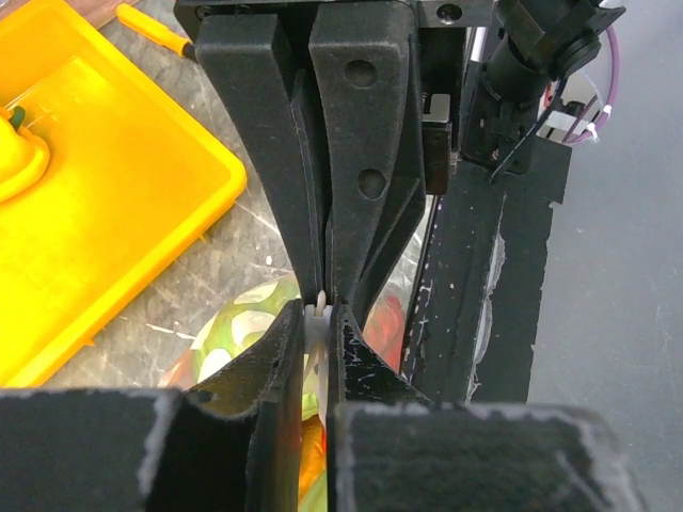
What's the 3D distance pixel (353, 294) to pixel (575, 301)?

0.361 metres.

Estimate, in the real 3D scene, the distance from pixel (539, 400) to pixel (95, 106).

0.494 metres.

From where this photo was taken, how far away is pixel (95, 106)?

0.434 metres.

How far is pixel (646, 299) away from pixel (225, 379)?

0.482 metres.

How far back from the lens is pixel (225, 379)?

0.085 metres.

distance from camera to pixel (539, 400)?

0.410 metres.

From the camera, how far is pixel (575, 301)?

0.437 metres.

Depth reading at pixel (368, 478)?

0.030 metres.

